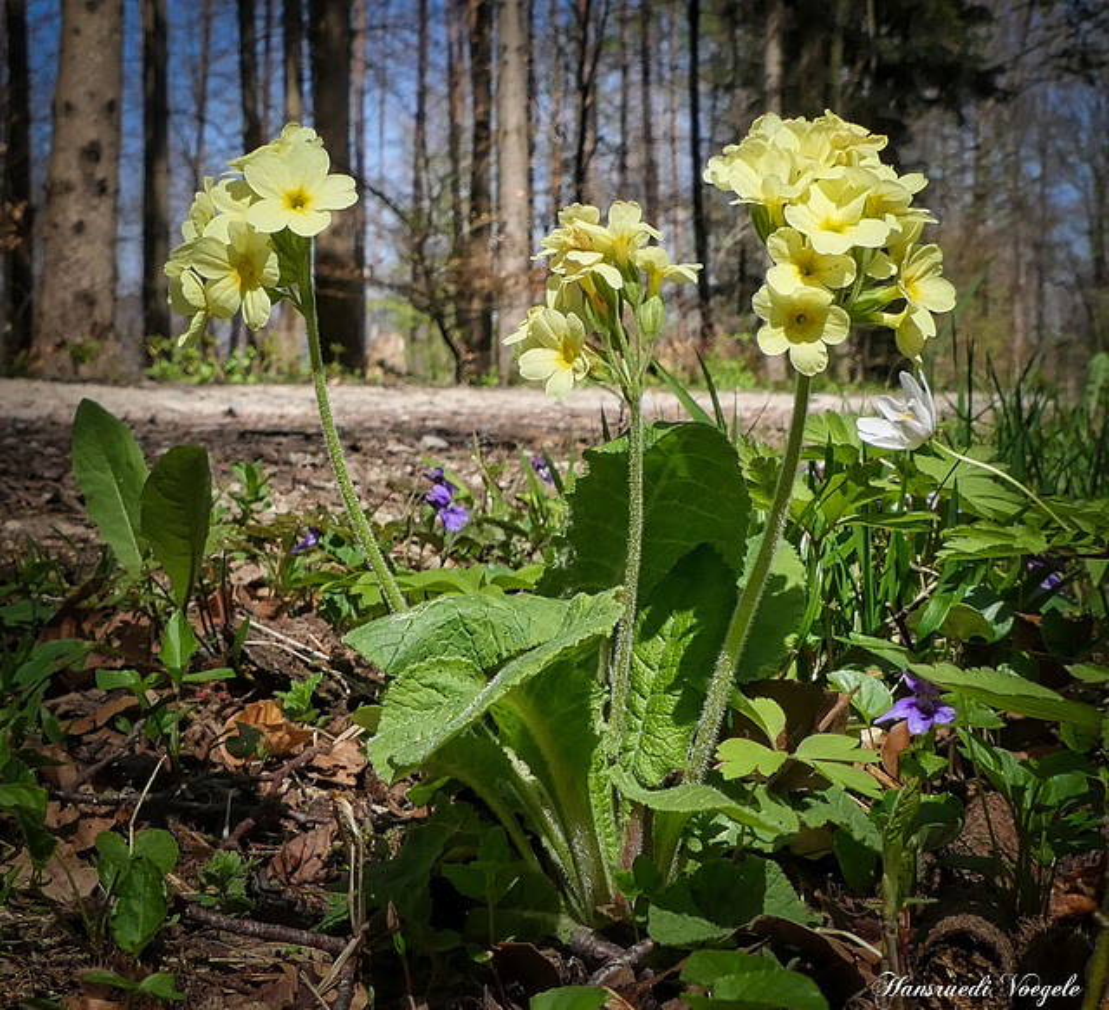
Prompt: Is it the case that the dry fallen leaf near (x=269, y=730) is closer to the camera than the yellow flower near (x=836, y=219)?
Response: no

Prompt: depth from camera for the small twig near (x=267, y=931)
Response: approximately 31cm

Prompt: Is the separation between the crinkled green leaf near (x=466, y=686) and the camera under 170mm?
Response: no

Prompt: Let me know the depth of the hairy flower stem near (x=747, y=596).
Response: approximately 30cm

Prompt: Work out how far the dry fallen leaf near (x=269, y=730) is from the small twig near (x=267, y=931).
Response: approximately 10cm

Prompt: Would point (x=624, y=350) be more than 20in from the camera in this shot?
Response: no

